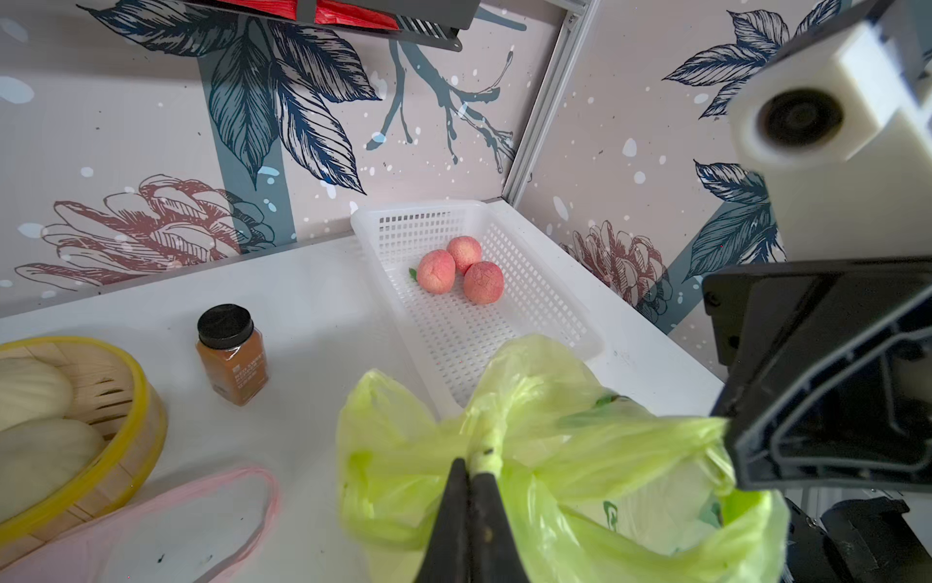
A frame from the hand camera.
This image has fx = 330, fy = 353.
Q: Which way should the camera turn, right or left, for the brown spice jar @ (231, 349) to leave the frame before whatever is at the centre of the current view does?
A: Right
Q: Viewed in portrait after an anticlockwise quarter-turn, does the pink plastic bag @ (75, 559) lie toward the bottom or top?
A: Bottom
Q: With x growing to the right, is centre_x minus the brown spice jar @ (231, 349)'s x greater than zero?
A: Yes
